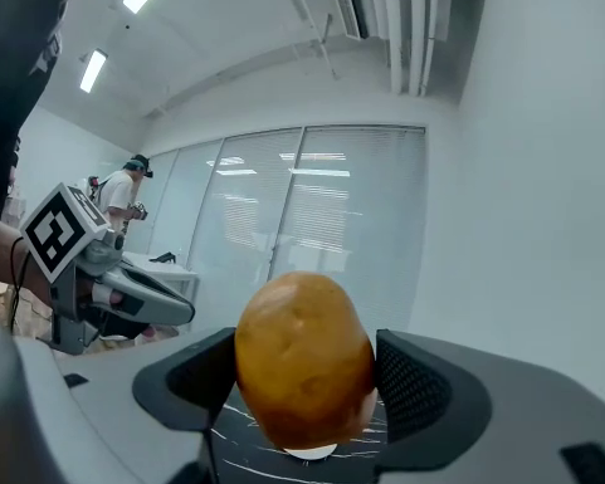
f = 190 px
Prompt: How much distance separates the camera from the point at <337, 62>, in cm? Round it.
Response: approximately 160 cm

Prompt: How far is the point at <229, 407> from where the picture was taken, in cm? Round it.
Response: approximately 40 cm

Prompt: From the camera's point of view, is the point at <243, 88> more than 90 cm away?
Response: yes

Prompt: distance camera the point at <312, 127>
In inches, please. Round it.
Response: approximately 63 in

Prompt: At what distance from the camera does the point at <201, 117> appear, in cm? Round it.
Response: approximately 238 cm

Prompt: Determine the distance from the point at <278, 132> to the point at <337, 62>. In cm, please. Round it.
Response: approximately 110 cm

